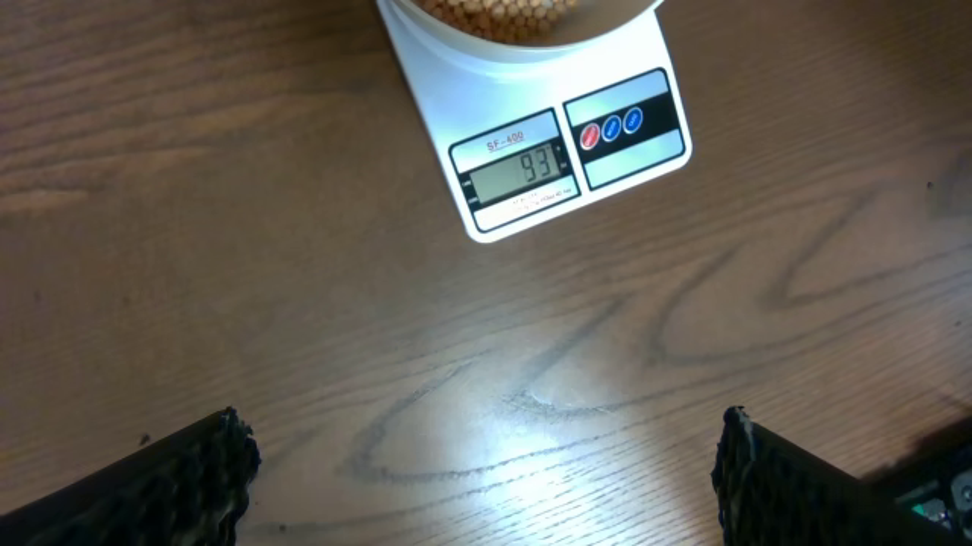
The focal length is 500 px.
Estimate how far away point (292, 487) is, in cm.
30.9
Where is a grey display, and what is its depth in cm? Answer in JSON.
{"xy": [517, 167], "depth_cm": 29.1}
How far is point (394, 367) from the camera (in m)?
0.311
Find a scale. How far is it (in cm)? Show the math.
Location: (570, 152)
Edges: (425, 125), (661, 32)
Apparent span = sqrt((661 - 425)^2 + (125 - 32)^2) = 254 px
Actual span ≈ 15.1 cm
Distance = focal length * actual span / apparent span = 500 * 15.1 / 254 = 29.7 cm
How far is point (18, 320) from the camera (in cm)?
28.3
